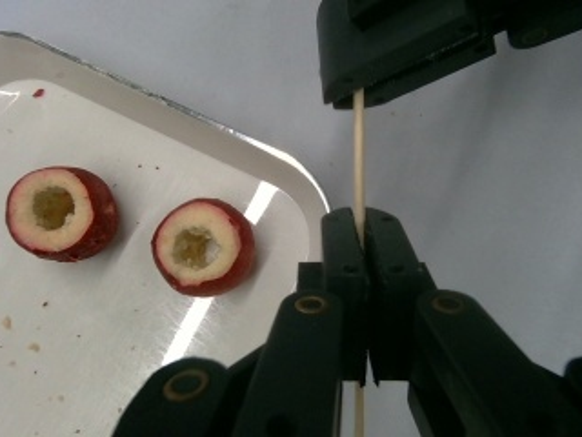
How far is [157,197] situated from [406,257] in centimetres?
9.6

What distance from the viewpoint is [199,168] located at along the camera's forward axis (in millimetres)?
143

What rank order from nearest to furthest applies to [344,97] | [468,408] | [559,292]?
[468,408]
[344,97]
[559,292]

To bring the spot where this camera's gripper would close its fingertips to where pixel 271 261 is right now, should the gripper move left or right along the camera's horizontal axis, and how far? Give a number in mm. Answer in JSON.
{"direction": "left", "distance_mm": 23}

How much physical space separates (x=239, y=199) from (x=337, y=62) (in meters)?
0.064

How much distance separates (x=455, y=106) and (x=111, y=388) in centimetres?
15.6

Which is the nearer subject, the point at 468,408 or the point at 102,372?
the point at 468,408

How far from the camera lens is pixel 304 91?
0.148 meters

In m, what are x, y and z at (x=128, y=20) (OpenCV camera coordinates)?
(-0.063, -0.077, 0.157)

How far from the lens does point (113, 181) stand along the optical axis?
144mm

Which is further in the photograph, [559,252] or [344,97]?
[559,252]

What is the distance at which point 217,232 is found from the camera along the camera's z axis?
120 mm

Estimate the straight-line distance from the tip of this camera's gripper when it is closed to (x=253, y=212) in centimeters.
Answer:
4.2

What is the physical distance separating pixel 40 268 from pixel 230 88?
0.092 metres

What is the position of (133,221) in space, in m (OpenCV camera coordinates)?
(-0.055, 0.001, 0.142)

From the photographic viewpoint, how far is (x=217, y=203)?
124 millimetres

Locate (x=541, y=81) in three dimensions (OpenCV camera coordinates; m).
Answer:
(0.094, -0.052, 0.142)

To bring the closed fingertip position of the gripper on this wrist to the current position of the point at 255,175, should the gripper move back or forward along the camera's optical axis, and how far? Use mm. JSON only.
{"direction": "forward", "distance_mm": 28}

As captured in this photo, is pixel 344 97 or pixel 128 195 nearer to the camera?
pixel 344 97

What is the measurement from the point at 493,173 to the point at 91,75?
14.4cm

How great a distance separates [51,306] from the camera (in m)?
0.139

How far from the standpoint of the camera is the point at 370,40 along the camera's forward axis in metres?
0.085

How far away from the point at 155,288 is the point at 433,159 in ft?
0.356

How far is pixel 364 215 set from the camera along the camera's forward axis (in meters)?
0.097

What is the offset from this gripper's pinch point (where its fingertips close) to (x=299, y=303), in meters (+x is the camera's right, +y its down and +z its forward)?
(-0.016, 0.008, -0.042)

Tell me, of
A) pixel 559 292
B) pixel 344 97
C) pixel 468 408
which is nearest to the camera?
pixel 468 408

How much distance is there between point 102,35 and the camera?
15.6cm
